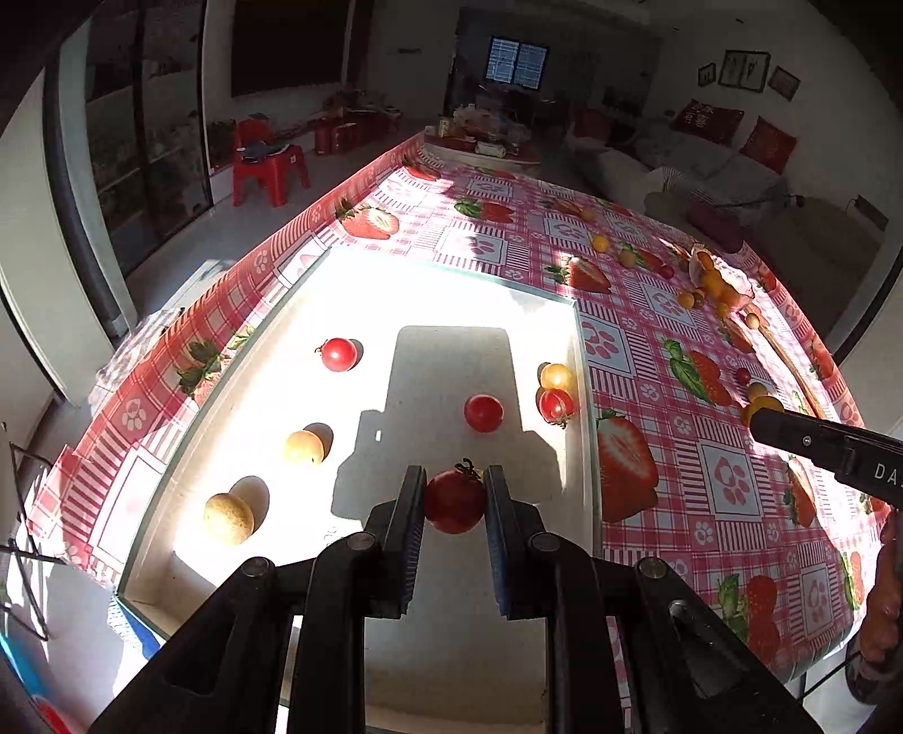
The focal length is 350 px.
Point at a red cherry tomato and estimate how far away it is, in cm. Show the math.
Location: (337, 353)
Edges: (328, 340), (350, 369)
Size in pixels = √((350 − 328)² + (369 − 340)²) = 36 px
True size ≈ 2.3 cm
Depth = focal length × true size ÷ size in pixels = 350 × 2.3 ÷ 36 = 22.4 cm
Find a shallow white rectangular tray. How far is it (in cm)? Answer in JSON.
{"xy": [443, 335], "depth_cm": 25.6}
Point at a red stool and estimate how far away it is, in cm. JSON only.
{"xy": [268, 171], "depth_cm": 146.5}
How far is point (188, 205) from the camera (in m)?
1.290
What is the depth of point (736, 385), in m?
0.293
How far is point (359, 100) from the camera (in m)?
2.708
